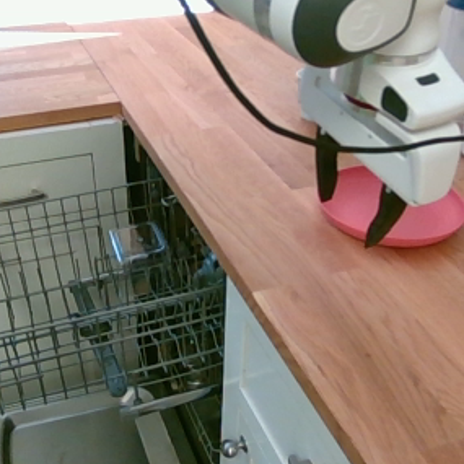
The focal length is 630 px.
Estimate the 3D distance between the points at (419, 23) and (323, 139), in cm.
19.2
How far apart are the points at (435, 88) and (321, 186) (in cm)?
21.2
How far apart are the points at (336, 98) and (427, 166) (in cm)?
13.5
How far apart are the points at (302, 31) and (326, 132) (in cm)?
23.5
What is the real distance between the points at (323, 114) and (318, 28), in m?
0.216
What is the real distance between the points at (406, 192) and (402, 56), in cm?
12.2
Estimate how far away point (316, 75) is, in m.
0.647
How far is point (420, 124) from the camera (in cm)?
51.6
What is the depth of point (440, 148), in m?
0.533
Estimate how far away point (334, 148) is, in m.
0.680
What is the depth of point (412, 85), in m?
0.523
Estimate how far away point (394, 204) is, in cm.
61.7
